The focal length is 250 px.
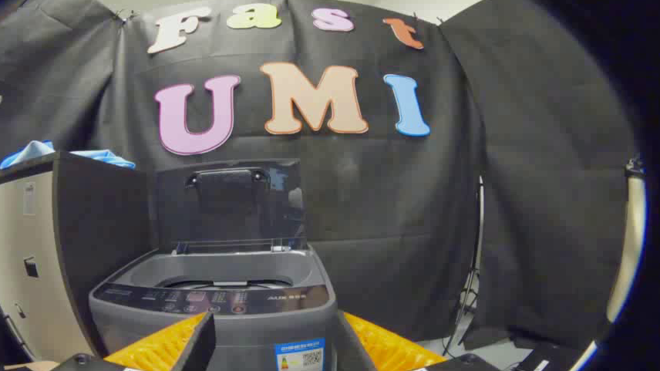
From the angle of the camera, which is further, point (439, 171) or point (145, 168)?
point (439, 171)

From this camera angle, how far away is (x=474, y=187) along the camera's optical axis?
91.4 centimetres

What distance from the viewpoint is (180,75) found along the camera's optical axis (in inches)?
26.23

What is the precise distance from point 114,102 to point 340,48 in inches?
33.01

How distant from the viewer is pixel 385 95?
822 millimetres

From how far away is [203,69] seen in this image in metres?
0.683

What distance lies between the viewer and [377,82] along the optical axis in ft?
2.694

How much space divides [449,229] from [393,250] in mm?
254

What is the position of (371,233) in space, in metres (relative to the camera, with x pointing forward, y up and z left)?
(0.776, -0.168, -0.133)

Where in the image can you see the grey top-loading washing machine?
[237,339]

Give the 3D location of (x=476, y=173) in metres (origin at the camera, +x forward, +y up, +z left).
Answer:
(0.924, 0.075, -0.612)

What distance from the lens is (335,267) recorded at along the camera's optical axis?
74.5 centimetres

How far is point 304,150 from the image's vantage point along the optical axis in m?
0.739

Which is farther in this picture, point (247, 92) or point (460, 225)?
point (460, 225)

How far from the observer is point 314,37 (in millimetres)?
785

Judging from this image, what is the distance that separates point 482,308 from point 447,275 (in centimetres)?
40.8

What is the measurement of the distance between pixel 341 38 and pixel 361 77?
0.718 ft

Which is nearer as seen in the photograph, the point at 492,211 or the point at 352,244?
the point at 352,244
